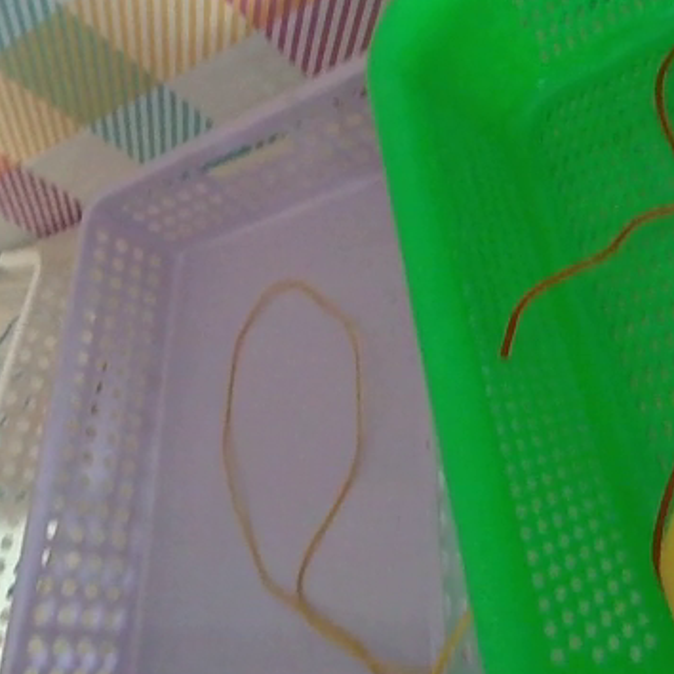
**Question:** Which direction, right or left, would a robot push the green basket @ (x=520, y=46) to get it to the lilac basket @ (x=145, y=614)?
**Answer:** Left.

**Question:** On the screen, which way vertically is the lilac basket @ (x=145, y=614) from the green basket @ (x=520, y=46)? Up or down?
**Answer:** Down.

